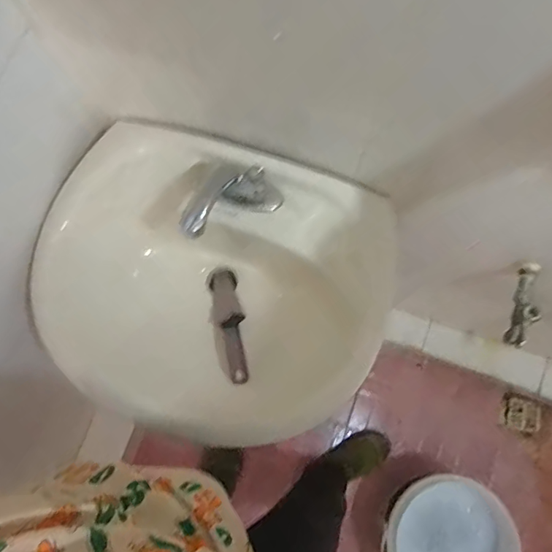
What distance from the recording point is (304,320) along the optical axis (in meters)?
0.673

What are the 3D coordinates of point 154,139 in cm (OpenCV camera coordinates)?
(-16.8, -18.8, 65.6)

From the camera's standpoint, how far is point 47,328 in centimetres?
66.0

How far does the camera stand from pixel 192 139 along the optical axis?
647 mm

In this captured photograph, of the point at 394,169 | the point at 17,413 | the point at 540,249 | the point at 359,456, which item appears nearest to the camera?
the point at 394,169

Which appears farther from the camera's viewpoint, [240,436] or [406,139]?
[240,436]

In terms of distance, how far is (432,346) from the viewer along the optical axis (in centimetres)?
122.7

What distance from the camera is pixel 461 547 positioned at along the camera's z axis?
1.073 metres

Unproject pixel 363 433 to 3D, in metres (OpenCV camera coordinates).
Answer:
(0.242, 0.433, 1.308)

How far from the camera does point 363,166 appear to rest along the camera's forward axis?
1.996ft

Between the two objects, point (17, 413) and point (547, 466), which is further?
point (547, 466)

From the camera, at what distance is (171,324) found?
0.717 metres

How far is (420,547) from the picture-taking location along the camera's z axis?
110.7 cm

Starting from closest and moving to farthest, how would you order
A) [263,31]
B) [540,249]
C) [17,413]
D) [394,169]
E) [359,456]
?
[263,31], [394,169], [540,249], [17,413], [359,456]

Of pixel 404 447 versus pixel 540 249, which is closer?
pixel 540 249

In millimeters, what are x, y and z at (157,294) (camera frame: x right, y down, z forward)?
(-182, 29, 732)

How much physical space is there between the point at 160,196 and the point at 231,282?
181mm

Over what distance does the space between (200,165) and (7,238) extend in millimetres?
264

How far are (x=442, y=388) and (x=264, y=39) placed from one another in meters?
1.050

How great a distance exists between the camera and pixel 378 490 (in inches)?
50.27

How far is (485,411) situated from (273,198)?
99.5 cm

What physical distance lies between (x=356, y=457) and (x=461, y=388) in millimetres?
336

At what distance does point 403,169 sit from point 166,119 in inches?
12.34
